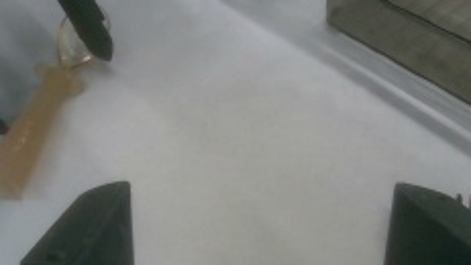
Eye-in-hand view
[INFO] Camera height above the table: 17 centimeters.
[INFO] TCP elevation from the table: 7 centimeters.
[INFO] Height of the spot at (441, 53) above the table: 2 centimeters.
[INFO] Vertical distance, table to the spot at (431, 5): 2 centimeters.
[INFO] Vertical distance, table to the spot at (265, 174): 0 centimeters.
